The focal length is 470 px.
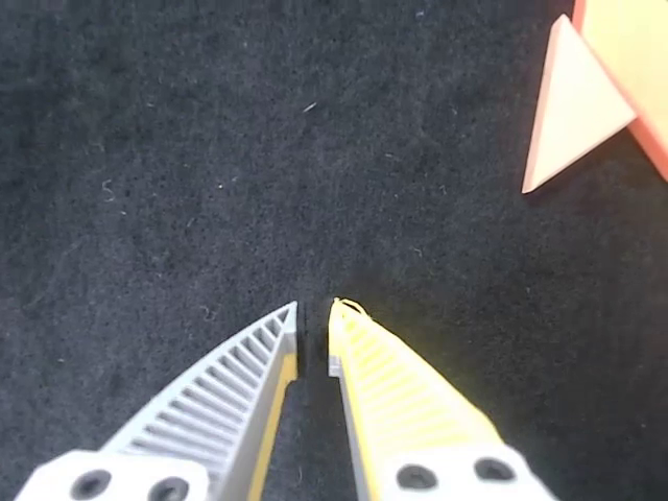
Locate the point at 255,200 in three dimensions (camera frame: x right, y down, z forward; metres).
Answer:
(-0.019, -0.013, 0.137)

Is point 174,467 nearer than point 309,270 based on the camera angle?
Yes

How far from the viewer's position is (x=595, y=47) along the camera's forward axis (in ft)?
0.420

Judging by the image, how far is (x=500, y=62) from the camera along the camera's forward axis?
135mm

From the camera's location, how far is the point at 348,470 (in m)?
0.134

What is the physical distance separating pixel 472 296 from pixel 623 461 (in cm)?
6.2

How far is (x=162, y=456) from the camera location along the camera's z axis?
80mm

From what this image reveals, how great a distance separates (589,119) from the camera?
12.7 centimetres

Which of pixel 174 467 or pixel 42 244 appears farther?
pixel 42 244

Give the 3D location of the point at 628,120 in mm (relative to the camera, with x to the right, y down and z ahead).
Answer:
(81, -33, 126)

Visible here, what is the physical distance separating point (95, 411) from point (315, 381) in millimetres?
64

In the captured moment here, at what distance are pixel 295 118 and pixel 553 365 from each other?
3.96 inches

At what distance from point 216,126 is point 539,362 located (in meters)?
0.113

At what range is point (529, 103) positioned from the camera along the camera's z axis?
134 millimetres

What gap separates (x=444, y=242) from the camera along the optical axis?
0.135 metres

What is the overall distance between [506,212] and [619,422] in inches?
2.60

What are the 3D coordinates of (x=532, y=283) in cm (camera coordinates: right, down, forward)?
(5.9, 1.1, 13.4)

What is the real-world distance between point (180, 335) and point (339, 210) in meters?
0.058

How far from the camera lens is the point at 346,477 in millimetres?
134

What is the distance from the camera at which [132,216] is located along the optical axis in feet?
0.453
